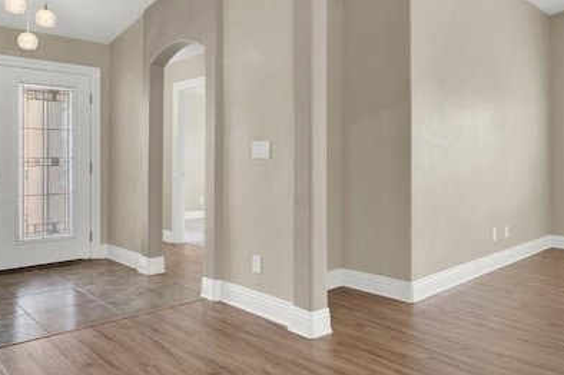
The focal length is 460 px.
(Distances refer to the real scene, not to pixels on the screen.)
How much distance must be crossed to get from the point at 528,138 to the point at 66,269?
6.15 metres

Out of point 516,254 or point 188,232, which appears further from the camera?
point 188,232

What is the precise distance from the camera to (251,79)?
3801 mm

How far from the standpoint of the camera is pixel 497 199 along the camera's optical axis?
5.57 m

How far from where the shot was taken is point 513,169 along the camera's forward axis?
5.93m

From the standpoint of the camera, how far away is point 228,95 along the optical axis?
159 inches

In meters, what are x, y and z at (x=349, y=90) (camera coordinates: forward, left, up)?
(4.61, -0.68, 0.98)

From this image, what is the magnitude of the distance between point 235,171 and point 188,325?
1.33m

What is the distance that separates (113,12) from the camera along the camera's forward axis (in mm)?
4872

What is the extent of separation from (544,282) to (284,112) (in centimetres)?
342

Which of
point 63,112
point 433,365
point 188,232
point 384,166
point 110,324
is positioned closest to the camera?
point 433,365

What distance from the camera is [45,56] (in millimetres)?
5138

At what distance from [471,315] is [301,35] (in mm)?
2629

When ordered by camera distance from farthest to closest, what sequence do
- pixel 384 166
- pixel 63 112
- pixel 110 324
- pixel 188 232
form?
1. pixel 188 232
2. pixel 63 112
3. pixel 384 166
4. pixel 110 324

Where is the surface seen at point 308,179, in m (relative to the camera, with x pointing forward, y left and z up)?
(3.35, -0.19, 0.06)

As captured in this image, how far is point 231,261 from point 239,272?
144mm

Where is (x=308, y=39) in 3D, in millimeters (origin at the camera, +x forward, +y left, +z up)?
(3276, -189, 1082)

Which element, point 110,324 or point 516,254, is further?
point 516,254

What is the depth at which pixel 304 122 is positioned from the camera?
3.35 m

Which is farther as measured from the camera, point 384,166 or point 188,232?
point 188,232

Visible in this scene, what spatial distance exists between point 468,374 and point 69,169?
15.4 feet

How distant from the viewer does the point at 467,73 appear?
16.3 feet

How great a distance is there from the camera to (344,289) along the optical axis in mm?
4593
